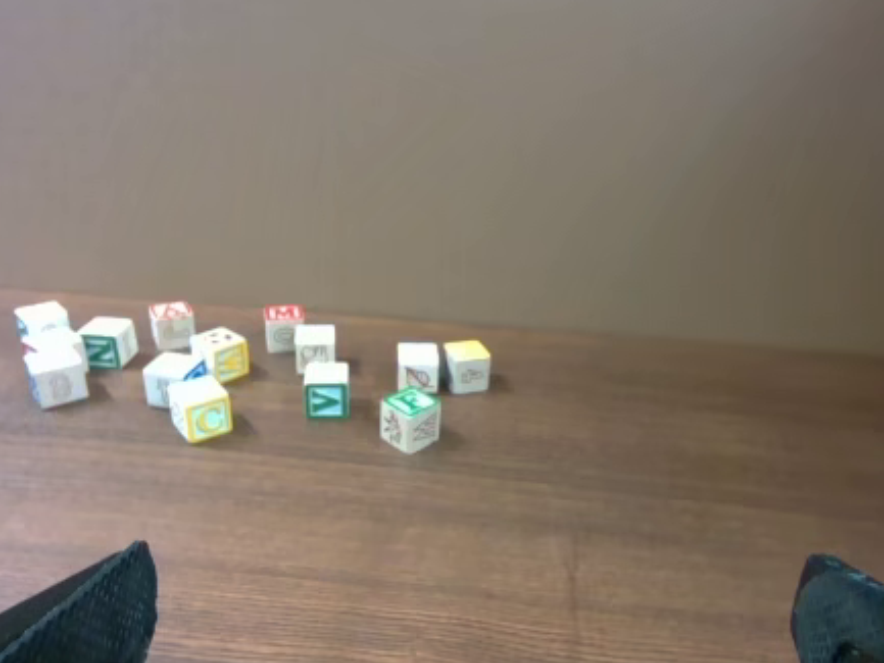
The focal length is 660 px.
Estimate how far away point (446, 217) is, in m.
0.600
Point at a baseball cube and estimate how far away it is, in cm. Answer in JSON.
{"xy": [284, 315], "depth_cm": 55.4}
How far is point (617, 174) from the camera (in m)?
0.581
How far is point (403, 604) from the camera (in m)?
0.325
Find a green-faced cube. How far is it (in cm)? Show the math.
Pixel: (325, 374)
Opposite edges: (326, 364), (326, 417)
Size in the image = 417 - 364 = 53 px
Real size: about 3.7 cm
Depth = focal length * real size / size in the image = 660 * 3.7 / 53 = 46.1 cm
